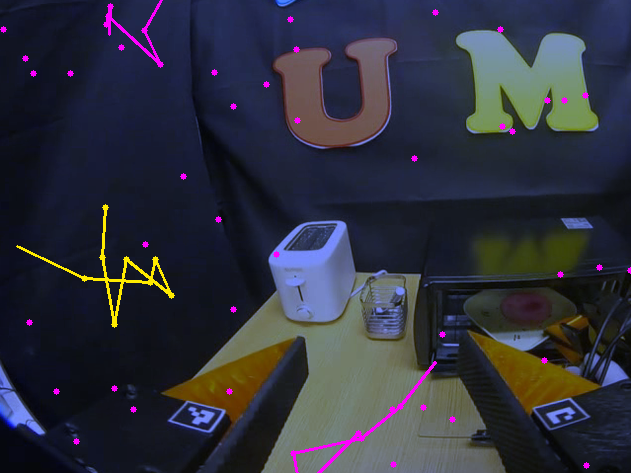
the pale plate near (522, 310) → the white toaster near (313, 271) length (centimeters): 33.7
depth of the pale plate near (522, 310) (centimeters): 38.5
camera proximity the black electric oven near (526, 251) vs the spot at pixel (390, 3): black electric oven near (526, 251)
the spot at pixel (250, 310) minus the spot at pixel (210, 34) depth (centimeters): 28.3
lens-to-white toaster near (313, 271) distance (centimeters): 51.8
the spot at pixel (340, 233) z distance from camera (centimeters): 60.3
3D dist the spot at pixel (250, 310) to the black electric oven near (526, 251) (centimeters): 79.2
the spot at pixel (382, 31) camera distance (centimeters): 56.1
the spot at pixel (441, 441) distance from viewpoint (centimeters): 28.5
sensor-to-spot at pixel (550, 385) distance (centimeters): 7.6
